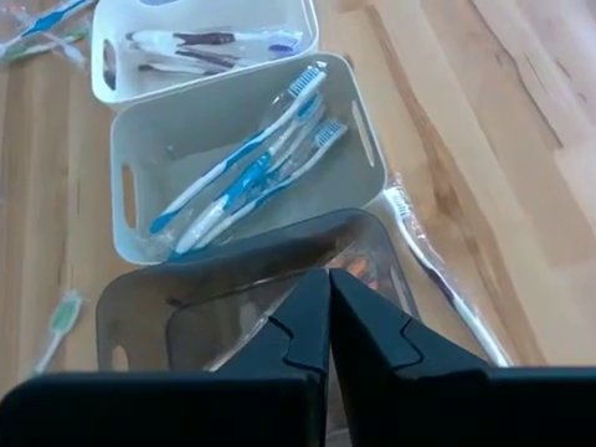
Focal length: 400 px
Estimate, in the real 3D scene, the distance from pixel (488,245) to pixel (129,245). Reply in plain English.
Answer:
Best guess: 0.275 m.
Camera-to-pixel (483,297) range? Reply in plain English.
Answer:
I'd say 0.309 m.
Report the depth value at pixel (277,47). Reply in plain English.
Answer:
Pixel (277,47) sits about 0.339 m away.
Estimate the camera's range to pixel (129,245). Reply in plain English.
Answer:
The camera is 0.290 m from pixel (129,245).
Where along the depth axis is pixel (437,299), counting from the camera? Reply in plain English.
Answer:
0.311 m or so.
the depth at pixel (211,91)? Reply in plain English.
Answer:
Around 0.328 m.
